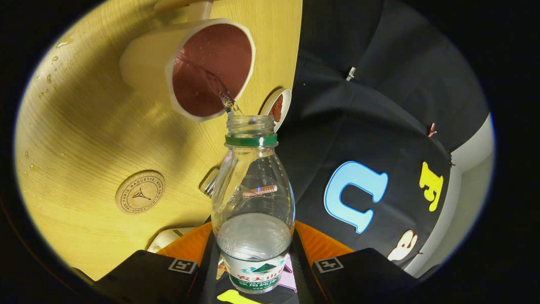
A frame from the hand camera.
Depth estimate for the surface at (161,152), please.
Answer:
20.0 cm.
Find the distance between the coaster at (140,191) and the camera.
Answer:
17.9 cm.
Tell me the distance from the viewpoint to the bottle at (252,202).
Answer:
9.1 cm.
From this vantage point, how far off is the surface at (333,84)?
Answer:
83.9 cm.
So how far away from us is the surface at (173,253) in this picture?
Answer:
7.1 cm.
